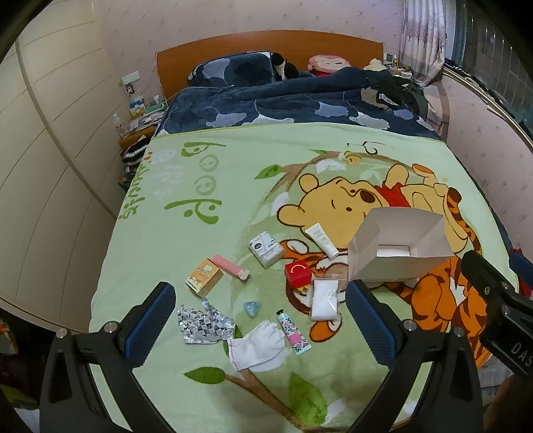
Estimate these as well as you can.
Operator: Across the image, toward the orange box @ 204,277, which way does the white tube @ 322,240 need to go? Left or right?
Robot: left
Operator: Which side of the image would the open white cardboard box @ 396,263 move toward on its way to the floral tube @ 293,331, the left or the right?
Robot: left
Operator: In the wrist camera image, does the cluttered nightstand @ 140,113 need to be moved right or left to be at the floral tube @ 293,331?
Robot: right
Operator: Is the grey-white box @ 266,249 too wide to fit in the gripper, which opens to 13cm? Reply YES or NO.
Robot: NO
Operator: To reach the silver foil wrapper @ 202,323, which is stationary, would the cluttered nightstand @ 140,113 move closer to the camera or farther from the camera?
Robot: closer
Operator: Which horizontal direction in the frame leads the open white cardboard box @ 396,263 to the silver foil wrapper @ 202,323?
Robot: left
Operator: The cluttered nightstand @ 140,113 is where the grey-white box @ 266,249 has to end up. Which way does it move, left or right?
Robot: left
